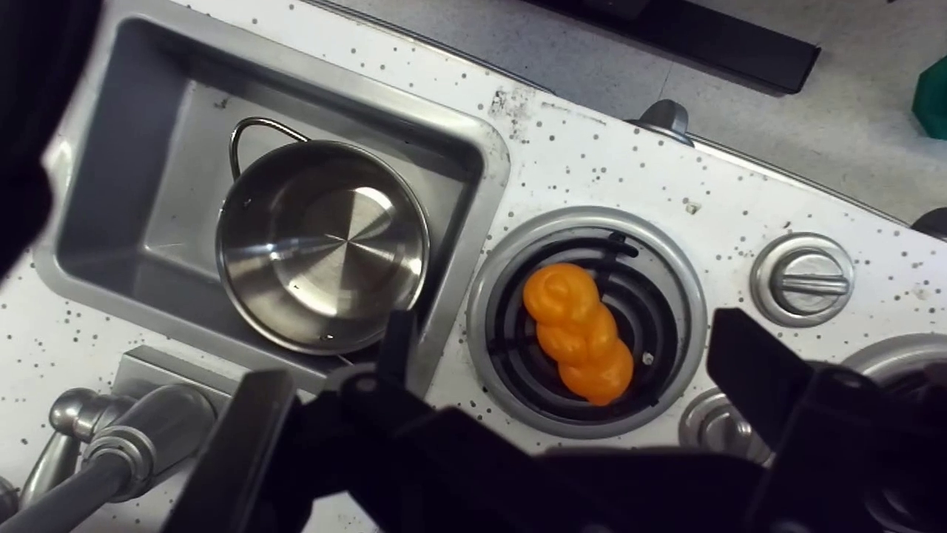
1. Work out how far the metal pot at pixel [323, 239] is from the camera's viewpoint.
33.3cm
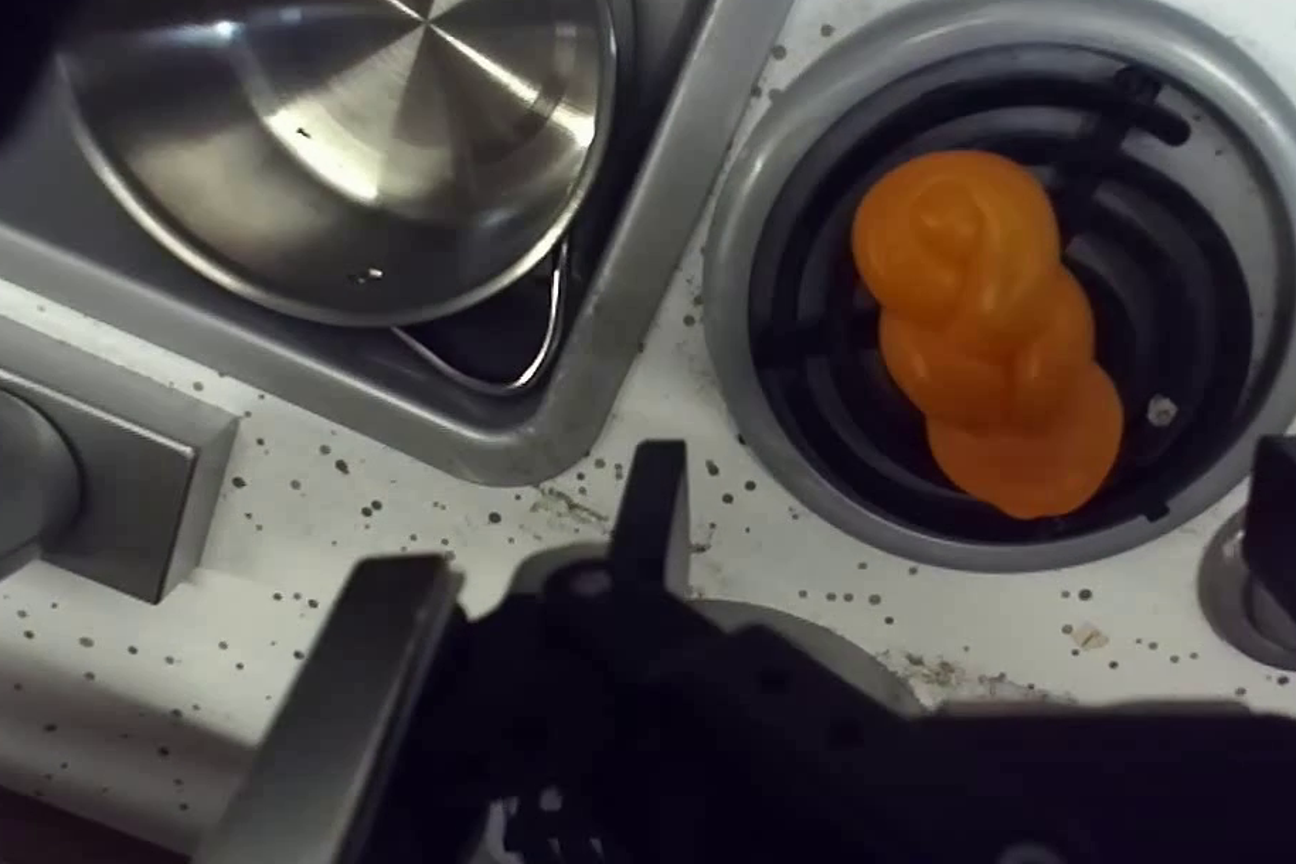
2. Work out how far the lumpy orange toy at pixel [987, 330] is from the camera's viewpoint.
19.4cm
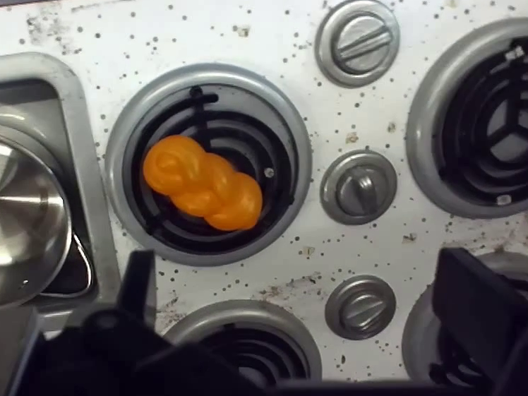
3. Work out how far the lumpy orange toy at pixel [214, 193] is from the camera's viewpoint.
31.3cm
